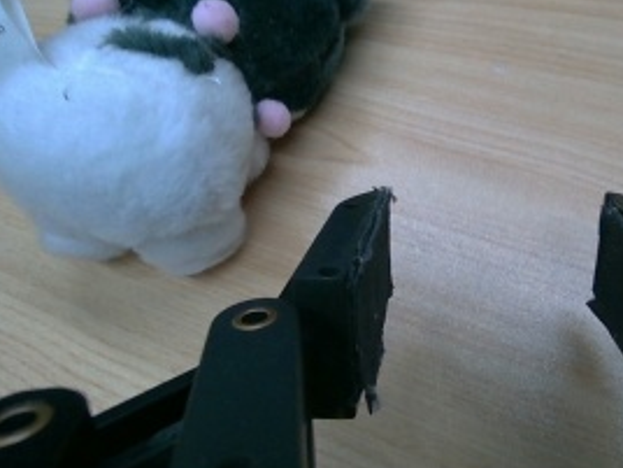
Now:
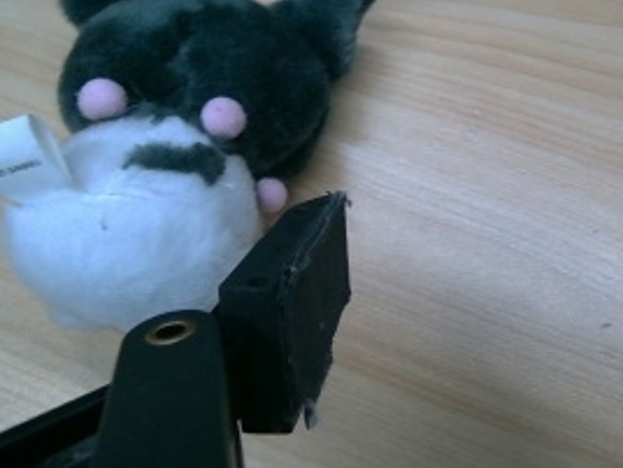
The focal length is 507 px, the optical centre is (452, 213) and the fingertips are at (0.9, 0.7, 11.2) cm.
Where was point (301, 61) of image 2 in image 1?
out of view
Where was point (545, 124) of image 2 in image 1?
[580, 55]
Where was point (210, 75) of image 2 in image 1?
out of view
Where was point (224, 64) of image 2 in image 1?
out of view
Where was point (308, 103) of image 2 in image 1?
[312, 22]
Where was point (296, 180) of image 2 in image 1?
[309, 120]
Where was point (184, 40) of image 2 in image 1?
out of view
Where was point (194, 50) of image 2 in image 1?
out of view
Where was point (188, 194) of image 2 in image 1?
[164, 75]
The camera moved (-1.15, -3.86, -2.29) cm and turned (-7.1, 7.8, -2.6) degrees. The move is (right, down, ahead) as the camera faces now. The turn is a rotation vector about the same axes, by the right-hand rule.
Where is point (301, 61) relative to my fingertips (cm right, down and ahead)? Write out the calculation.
Same point in image 1: out of view, so can't triangulate
Depth ≈ 14.7 cm
Right of the camera = (x − centre x) × depth ÷ focal length = (301 − 452) × 14.7 ÷ 507 = -4.4 cm
Down from the camera = (y − centre y) × depth ÷ focal length = (61 − 213) × 14.7 ÷ 507 = -4.4 cm
Offset = (right, down, depth) − fingertips = (-4.4, -4.4, 14.7) − (0.9, 0.7, 11.2) = (-5.3, -5.1, 3.5) cm
Between the fingers? no
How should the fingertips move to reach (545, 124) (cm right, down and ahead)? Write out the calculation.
Same point in image 1: (580, 55)
Lens distortion: small
Without the rotation = (580, 55) rotated by (7.1, -7.8, 2.6) degrees = (521, -7)
Parallax in y = -7 − 124 = -131 px
Pixels from centre = -7 − 213 = -220 px
Depth = (focal length × move down − pixels from centre × move ahead) ÷ parallax = (507 × (-3.86) − (-220) × (-2.29)) ÷ (-131) = (-1957.02 − 503.8) ÷ (-131) = -2460.82 ÷ (-131) = 18.8 cm
Right of the camera = (x − centre x) × depth ÷ focal length = (545 − 452) × 18.8 ÷ 507 = 3.4 cm
Down from the camera = (y − centre y) × depth ÷ focal length = (124 − 213) × 18.8 ÷ 507 = -3.3 cm
Offset = (right, down, depth) − fingertips = (3.4, -3.3, 18.8) − (0.9, 0.7, 11.2) = (2.5, -4.0, 7.6) cm
Between the fingers? no
